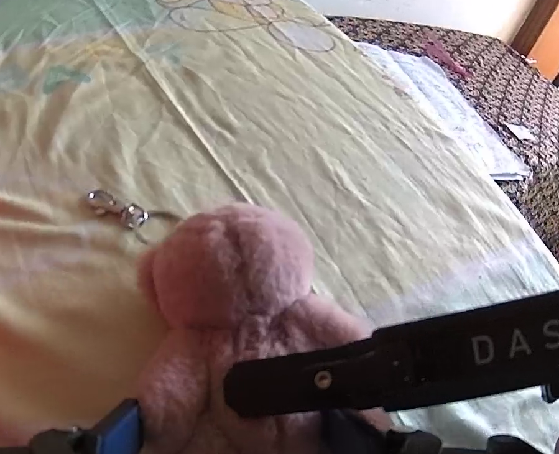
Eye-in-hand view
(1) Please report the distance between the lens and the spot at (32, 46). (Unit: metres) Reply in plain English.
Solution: I'd estimate 0.321 m.
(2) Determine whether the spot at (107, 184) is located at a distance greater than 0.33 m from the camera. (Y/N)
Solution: N.
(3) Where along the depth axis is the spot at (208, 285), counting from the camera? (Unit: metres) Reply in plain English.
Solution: It's about 0.156 m away.
